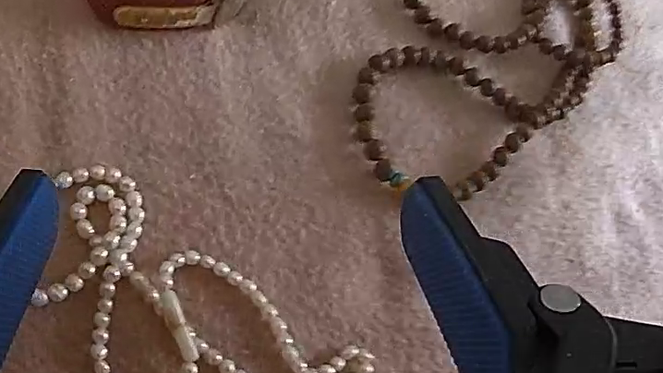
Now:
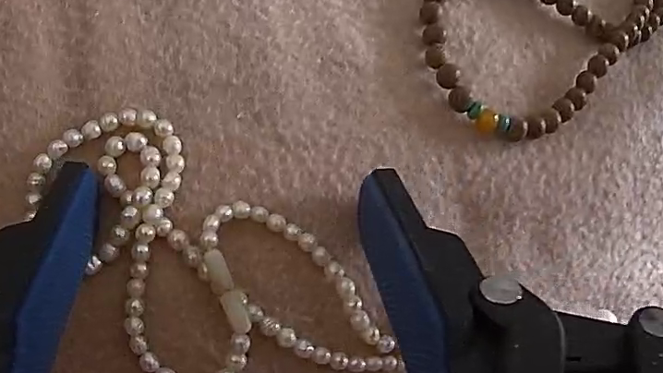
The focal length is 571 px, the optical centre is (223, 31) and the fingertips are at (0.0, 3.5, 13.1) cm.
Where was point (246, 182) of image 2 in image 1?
[196, 234]
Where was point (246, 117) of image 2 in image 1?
[197, 178]
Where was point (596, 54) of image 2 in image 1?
[512, 132]
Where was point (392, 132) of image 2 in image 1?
[323, 196]
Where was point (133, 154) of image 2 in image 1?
[102, 203]
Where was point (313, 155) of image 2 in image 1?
[253, 213]
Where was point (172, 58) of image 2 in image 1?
[135, 123]
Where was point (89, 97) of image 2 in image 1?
[62, 151]
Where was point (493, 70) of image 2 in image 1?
[415, 145]
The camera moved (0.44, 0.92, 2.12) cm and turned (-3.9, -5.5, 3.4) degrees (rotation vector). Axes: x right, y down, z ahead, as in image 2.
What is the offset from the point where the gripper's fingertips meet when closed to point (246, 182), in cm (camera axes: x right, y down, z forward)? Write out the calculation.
In image 1: (196, 234)
Lens distortion: too large to triangulate
Estimated depth ≈ 12.4 cm
Right of the camera = (x − centre x) × depth ÷ focal length = (246 − 223) × 12.4 ÷ 571 = 0.5 cm
Down from the camera = (y − centre y) × depth ÷ focal length = (182 − 31) × 12.4 ÷ 571 = 3.3 cm
From the fingertips = (right, down, depth) − fingertips = (0.5, 3.3, 12.4) − (0.0, 3.5, 13.1) = (0.5, -0.2, -0.7) cm
Between the fingers? yes
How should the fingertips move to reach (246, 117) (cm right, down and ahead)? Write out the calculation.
In image 1: (197, 178)
Lens distortion: too large to triangulate
Estimated depth ≈ 13.1 cm
Right of the camera = (x − centre x) × depth ÷ focal length = (246 − 223) × 13.1 ÷ 571 = 0.5 cm
Down from the camera = (y − centre y) × depth ÷ focal length = (117 − 31) × 13.1 ÷ 571 = 2.0 cm
From the fingertips = (right, down, depth) − fingertips = (0.5, 2.0, 13.1) − (0.0, 3.5, 13.1) = (0.5, -1.5, 0.0) cm
Between the fingers? maybe
